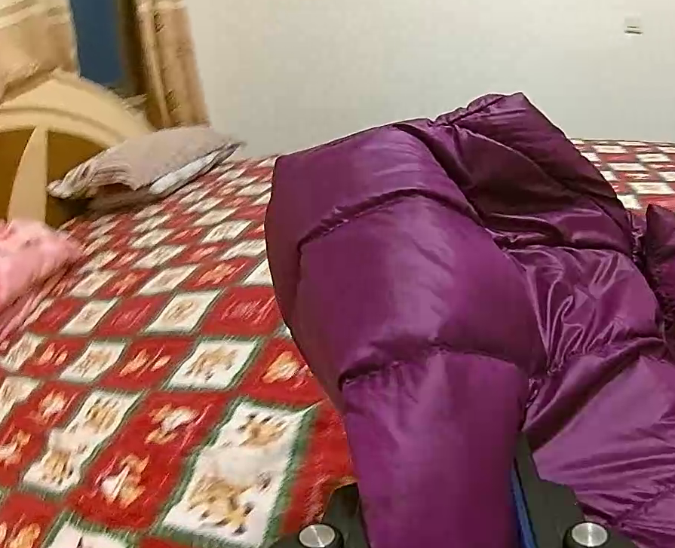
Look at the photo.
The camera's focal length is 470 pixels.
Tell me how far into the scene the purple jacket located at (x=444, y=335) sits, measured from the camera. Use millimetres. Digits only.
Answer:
100
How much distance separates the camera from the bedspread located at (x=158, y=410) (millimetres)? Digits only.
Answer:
394
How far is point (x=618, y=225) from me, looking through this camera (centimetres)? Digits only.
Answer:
17.9
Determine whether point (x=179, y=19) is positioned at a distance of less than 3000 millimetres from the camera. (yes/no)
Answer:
yes
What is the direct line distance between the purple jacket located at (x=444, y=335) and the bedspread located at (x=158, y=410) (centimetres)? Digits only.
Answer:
36.8
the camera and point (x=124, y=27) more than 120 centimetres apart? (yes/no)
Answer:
yes
